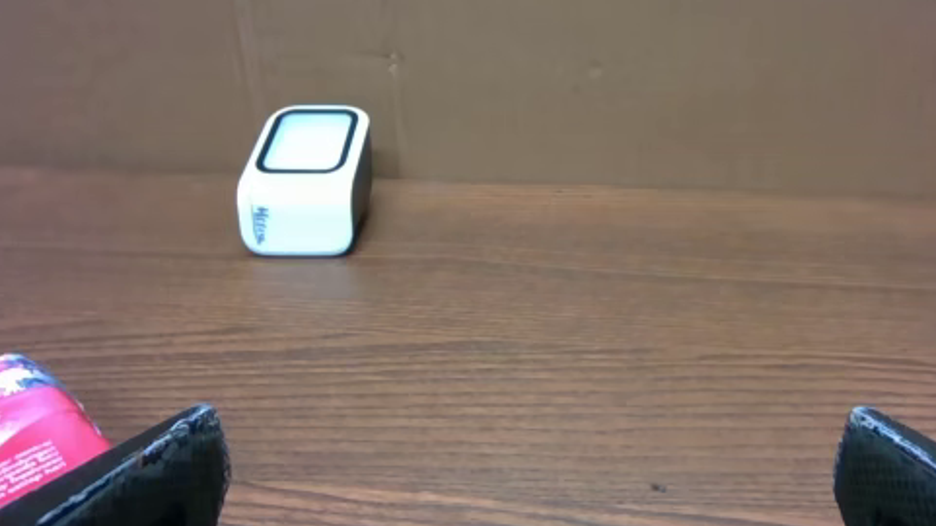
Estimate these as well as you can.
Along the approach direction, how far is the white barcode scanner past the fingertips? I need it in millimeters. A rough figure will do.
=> 382
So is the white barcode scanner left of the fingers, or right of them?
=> left
